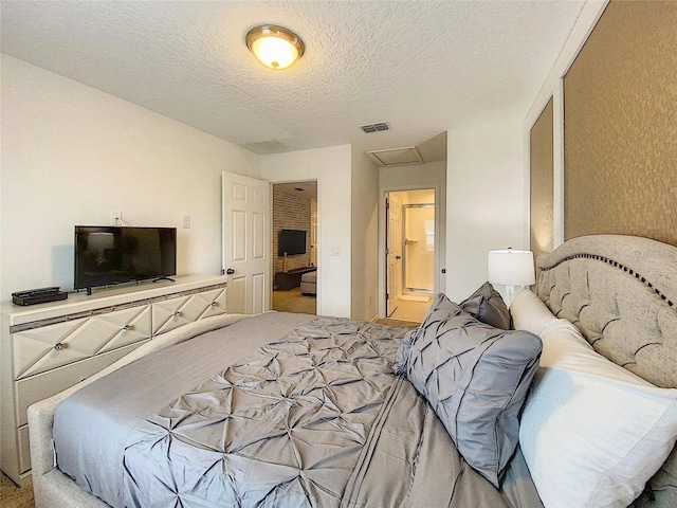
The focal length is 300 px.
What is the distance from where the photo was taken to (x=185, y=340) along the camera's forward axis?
188 cm

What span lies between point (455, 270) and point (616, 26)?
2.43m

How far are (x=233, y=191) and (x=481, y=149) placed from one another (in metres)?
2.90

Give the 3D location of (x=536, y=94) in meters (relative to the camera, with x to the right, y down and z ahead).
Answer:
(1.67, -1.34, 2.49)

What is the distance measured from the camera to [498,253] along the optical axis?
2199mm

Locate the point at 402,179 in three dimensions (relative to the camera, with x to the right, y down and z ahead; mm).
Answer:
(1056, -1231, 4895)

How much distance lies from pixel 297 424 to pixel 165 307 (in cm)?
193

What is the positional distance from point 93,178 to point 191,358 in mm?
1891

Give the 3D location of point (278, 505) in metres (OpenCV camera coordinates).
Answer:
(-0.15, 0.65, 0.77)

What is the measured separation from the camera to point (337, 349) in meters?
1.64

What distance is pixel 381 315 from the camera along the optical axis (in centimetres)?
502

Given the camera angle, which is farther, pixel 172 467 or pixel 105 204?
pixel 105 204

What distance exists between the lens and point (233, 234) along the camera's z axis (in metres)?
3.64

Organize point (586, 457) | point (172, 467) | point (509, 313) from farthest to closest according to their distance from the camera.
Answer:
point (509, 313), point (172, 467), point (586, 457)

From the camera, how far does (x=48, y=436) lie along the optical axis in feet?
3.87

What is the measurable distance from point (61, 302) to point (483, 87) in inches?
135

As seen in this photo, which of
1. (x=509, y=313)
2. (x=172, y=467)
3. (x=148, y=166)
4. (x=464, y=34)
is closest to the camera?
(x=172, y=467)

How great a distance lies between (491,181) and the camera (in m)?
3.19

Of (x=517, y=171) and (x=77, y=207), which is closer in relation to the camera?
(x=77, y=207)

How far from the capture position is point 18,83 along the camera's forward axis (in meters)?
1.98

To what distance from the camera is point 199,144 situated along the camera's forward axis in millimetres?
3357

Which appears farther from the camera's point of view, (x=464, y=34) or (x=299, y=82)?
(x=299, y=82)

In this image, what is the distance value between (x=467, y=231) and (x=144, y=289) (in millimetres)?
3180
